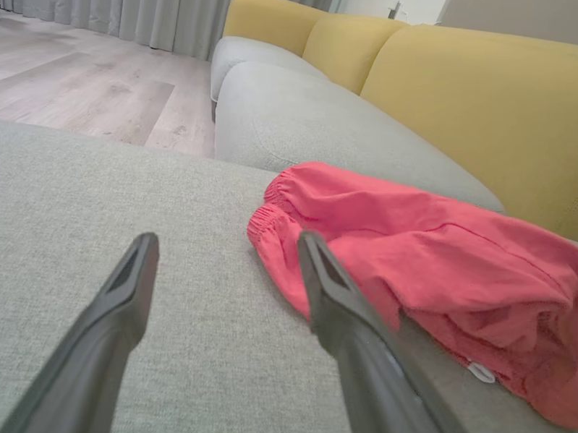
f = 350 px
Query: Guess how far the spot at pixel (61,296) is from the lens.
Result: The depth is 0.173 m.
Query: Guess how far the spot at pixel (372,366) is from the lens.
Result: The depth is 0.069 m.
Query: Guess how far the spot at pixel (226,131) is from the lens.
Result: The depth is 0.934 m.
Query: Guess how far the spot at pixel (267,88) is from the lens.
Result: The depth is 1.010 m.
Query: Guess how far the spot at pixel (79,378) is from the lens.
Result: The depth is 0.057 m.
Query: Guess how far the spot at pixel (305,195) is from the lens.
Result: The depth is 0.284 m.
